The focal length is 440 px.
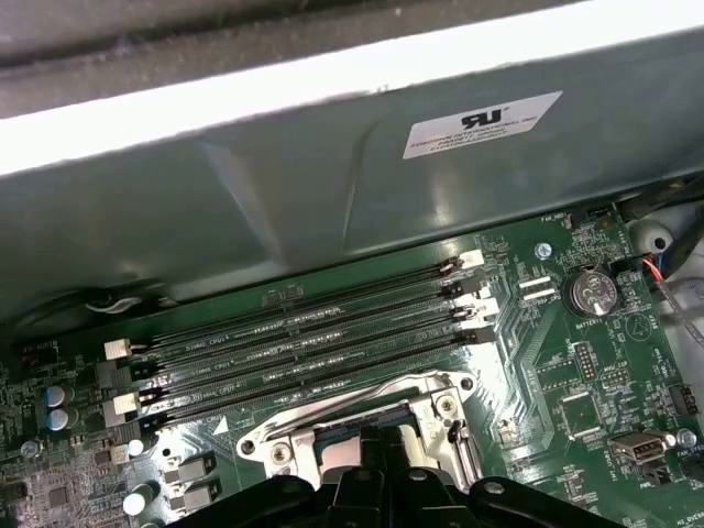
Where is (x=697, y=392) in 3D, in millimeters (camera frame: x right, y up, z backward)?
(164, -58, -203)

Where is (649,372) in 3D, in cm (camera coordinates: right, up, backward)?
(13.3, -4.6, -19.2)

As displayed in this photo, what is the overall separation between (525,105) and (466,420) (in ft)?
0.45

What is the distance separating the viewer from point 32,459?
0.17m

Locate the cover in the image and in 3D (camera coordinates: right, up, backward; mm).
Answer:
(363,414), at (5, -60, -180)

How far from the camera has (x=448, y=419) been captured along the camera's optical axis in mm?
177

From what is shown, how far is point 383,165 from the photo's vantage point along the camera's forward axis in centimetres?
9.7

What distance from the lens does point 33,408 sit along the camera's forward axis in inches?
6.83

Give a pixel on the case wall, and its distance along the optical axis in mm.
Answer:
(330, 197), 109 mm

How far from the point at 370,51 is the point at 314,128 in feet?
0.10

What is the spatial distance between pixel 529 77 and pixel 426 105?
1.8 centimetres

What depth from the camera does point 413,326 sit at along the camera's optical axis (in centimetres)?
18.7

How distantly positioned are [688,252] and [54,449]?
0.989 ft

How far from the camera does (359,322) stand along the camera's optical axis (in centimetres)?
18.6

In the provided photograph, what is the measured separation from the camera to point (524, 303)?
194 millimetres

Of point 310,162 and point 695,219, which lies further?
point 695,219

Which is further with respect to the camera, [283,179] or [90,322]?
[90,322]

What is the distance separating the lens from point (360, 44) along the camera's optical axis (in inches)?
1.72

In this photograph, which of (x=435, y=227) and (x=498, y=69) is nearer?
(x=498, y=69)
